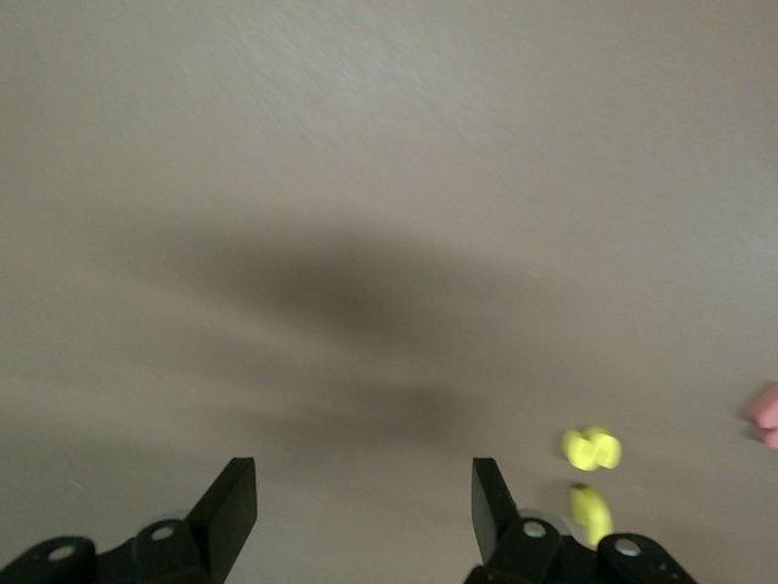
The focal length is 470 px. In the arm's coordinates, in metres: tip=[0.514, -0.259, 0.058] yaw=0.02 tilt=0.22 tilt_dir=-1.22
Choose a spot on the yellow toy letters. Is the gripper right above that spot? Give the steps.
Yellow toy letters: at (591, 449)
Going straight down, the gripper lands at: (361, 387)
Error right in the image ~ 0.116 m
Error up in the image ~ -0.039 m
Image right, in the arm's axes = (cos(yaw), sin(yaw)) = (cos(0.02), sin(0.02)) = (1.000, 0.020)
Image up, in the arm's axes = (-sin(yaw), cos(yaw)) = (-0.020, 1.000)
Move = error right * image right + error up * image up = 0.116 * (1.000, 0.020) + (-0.039) * (-0.020, 1.000) = (0.117, -0.037) m
Goal = tip + move = (0.514, -0.259) + (0.117, -0.037) = (0.631, -0.296) m
Length of the move = sqrt(0.117**2 + (-0.037)**2) = 0.123 m
Lined up (within 0.02 m)? 0.123 >= 0.02, so no
